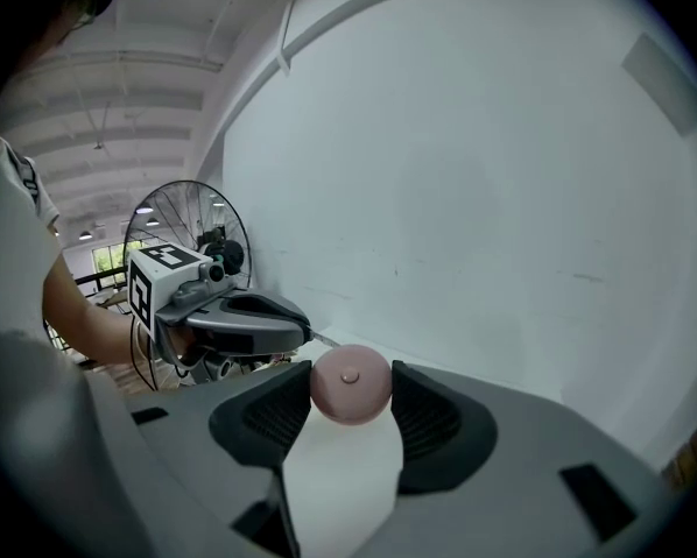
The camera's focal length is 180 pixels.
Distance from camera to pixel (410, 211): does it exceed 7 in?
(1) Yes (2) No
1
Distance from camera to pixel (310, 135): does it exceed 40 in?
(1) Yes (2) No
2
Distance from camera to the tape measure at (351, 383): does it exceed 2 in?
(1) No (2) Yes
2
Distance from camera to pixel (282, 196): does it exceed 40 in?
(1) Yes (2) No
2
